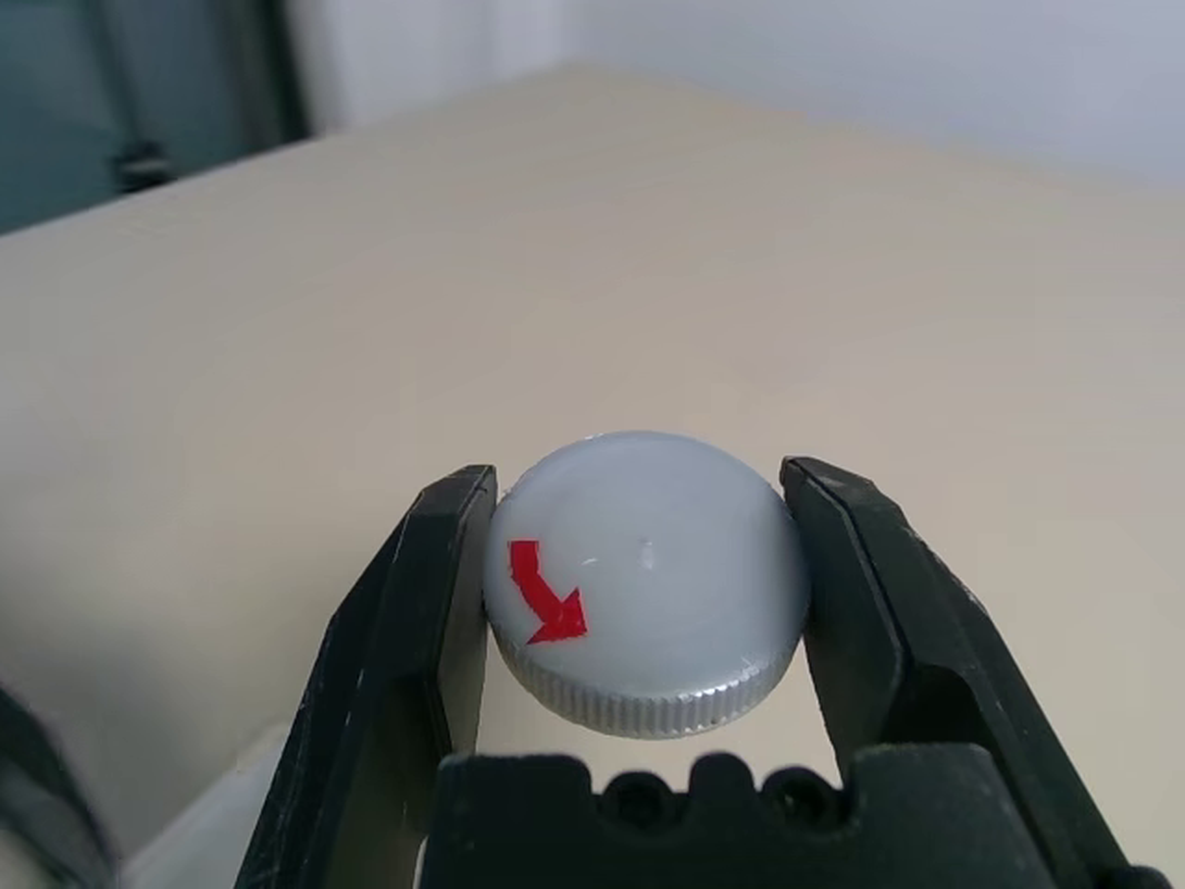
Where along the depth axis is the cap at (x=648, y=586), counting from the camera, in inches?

Looks like 4.1 inches.

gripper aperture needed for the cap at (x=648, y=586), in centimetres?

Something like 4.8 centimetres.

